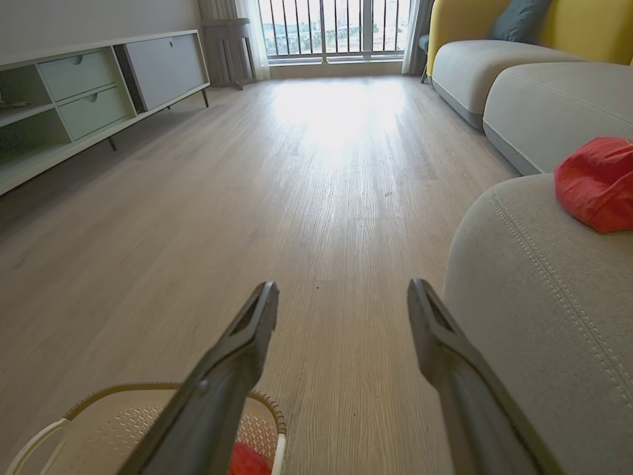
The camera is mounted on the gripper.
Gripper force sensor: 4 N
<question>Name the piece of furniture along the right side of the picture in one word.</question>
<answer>Sofa</answer>
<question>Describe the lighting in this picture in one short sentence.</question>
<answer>Bright daylight comes in from the far end of the room and reflects off the floor.</answer>
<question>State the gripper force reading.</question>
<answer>4 N</answer>
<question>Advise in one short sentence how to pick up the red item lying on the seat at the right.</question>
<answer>Pinch a raised fold of the red item gently between the fingers and lift it straight up.</answer>
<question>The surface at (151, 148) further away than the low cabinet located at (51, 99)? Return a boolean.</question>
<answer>True</answer>
